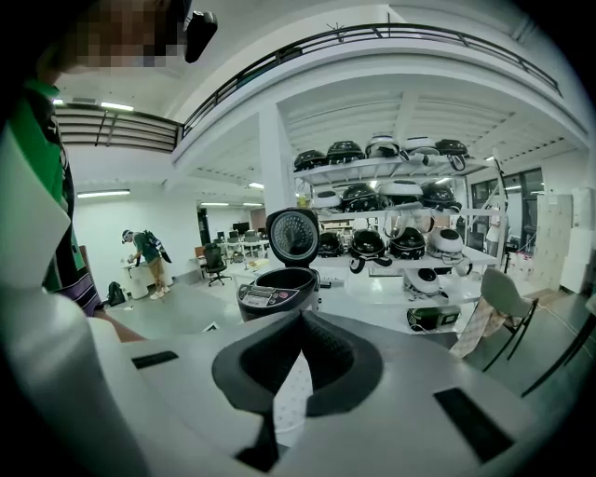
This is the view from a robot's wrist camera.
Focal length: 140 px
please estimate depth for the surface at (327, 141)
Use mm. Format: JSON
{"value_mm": 2335}
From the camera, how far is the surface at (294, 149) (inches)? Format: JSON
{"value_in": 102.3}
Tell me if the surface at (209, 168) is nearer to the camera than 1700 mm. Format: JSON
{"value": false}
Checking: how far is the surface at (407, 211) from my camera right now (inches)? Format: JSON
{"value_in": 36.3}
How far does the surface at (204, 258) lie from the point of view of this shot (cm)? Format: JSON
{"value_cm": 369.3}
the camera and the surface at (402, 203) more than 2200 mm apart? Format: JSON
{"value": false}
